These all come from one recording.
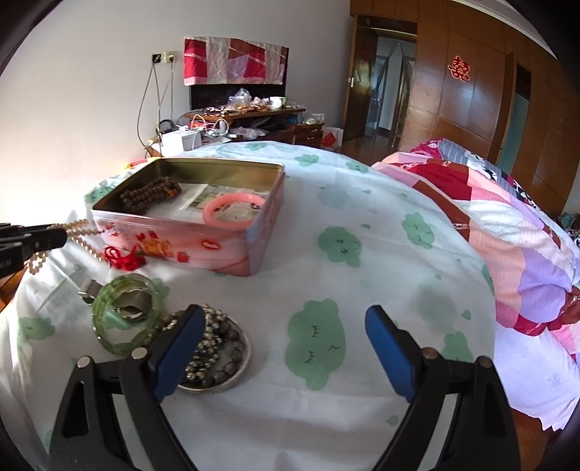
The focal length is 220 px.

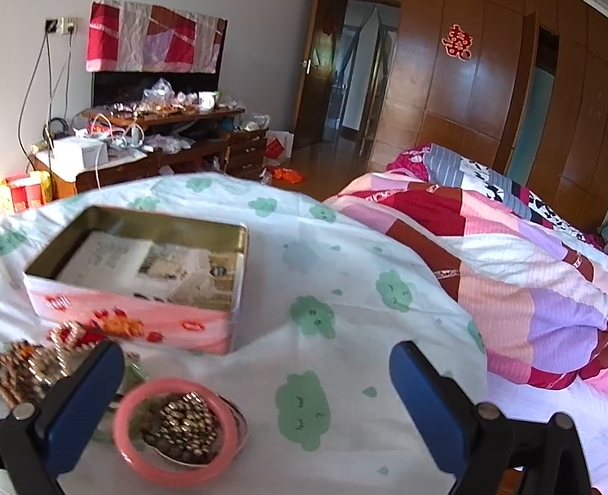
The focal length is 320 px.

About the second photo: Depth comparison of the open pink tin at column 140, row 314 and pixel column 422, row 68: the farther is pixel column 422, row 68.
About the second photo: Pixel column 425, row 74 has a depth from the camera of 250.3 centimetres.
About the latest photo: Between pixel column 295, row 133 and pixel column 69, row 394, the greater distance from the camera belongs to pixel column 295, row 133.
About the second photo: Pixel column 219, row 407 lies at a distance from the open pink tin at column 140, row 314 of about 9.6 centimetres.
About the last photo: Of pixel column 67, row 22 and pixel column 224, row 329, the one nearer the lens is pixel column 224, row 329.
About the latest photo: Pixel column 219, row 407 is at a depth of 18.6 centimetres.
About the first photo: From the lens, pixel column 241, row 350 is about 13.1 centimetres away.
